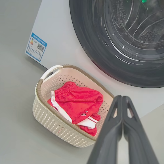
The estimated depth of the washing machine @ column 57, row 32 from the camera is 50.3 cm.
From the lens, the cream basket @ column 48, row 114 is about 42.1 cm away.
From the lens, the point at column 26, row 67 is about 61.3 cm away.
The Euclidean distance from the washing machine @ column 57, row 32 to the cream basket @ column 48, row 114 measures 26.8 cm.
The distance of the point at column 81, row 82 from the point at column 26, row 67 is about 22.8 cm.
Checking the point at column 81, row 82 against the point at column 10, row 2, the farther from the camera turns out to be the point at column 10, row 2.
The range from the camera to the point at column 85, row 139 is 40.9 cm.
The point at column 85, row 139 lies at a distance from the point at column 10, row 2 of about 79.4 cm.
